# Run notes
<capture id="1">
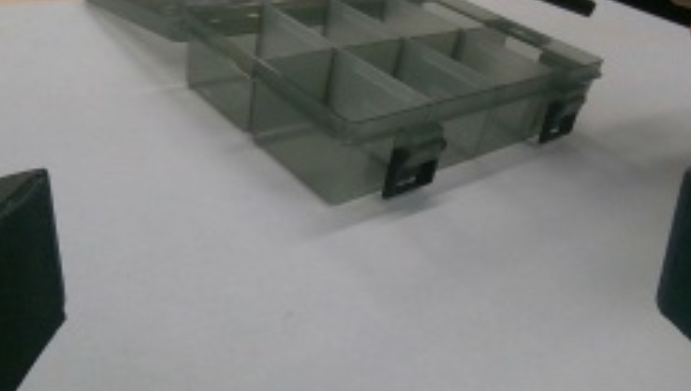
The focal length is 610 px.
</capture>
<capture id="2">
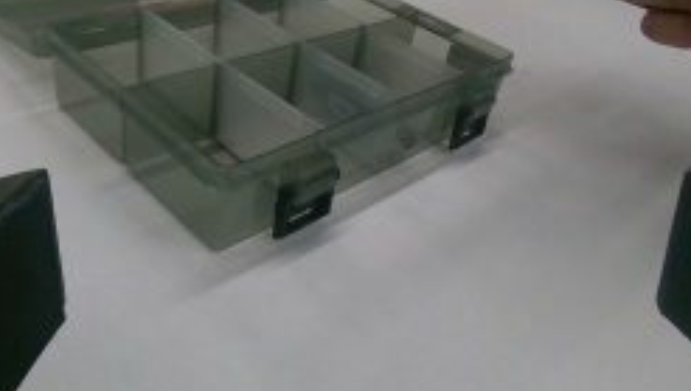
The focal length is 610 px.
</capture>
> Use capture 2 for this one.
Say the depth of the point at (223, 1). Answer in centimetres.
31.8 cm.
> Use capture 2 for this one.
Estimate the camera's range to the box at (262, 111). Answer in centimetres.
25.1 cm.
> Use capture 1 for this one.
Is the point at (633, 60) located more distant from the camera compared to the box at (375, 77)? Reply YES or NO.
YES.
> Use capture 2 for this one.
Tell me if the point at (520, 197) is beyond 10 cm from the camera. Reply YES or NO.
YES.
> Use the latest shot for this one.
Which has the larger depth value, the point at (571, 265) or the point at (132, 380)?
The point at (571, 265).
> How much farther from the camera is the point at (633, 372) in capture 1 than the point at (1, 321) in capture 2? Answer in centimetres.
14.4 cm.
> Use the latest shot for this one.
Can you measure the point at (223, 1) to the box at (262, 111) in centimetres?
10.1 cm.
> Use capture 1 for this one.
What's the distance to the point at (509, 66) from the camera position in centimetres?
34.0 cm.
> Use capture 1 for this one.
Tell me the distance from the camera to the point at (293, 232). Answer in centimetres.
24.0 cm.
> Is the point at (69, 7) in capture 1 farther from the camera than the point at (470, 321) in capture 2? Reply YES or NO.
YES.
